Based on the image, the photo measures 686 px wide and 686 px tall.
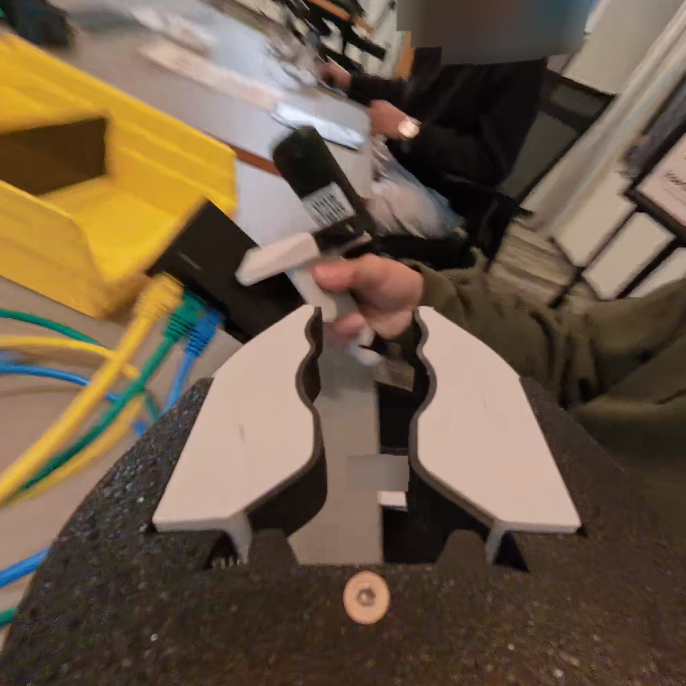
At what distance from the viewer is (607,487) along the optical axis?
0.064 metres

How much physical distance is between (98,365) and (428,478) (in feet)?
1.014

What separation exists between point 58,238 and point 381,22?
4.135 m

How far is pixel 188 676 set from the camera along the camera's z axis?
4.4 cm

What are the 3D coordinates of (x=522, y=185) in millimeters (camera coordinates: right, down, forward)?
(539, -472, 1072)

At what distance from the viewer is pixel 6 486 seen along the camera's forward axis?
155mm

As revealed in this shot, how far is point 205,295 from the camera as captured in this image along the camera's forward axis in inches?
8.24

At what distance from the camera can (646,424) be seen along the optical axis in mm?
276

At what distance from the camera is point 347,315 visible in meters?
0.286

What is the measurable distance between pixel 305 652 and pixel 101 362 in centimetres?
31.6

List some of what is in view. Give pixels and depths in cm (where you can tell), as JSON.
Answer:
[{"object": "black switch", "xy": [213, 253], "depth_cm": 21.4}, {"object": "yellow bin", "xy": [69, 210]}, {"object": "yellow plug", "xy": [160, 296], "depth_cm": 19.4}]

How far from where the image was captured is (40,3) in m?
0.601

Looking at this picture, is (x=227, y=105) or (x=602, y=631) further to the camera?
(x=227, y=105)

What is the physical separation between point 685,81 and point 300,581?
133.1 cm

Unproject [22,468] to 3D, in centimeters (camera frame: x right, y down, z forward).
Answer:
(-12.7, 5.0, 16.0)

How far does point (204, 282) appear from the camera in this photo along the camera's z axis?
206 millimetres

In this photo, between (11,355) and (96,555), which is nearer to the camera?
(96,555)

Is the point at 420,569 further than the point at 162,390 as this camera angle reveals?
No
